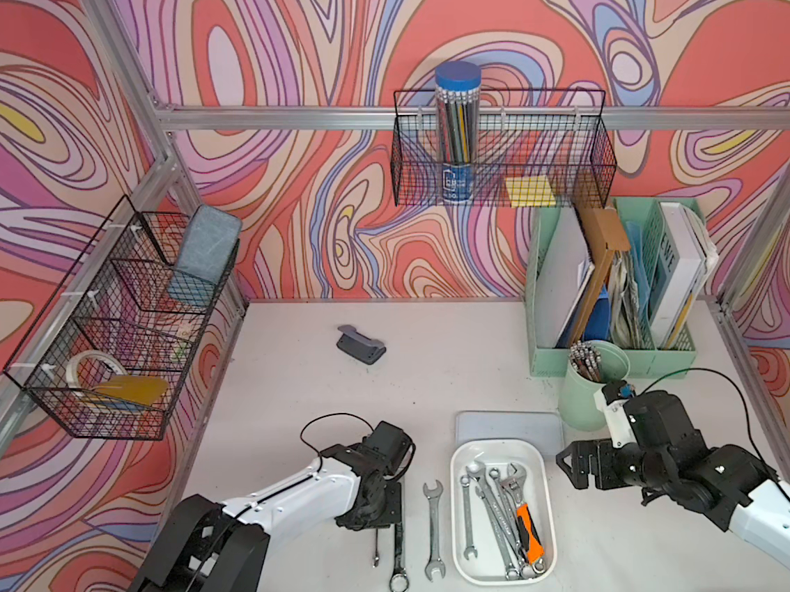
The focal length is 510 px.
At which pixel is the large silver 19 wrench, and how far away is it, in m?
(477, 471), 0.935 m
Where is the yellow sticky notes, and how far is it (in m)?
(536, 189), 0.927 m
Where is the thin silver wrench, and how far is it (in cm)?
(465, 479), 93.0 cm
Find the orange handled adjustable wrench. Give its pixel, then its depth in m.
(535, 561), 0.820 m
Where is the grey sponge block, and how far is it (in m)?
(212, 236), 0.823 m
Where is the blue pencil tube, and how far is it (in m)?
(458, 129), 0.770 m
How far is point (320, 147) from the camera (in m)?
0.97
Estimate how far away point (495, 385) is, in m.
1.08
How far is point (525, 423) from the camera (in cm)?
98.5
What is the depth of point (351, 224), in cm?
110.5
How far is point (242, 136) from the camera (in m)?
0.95
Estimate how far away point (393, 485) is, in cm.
82.5
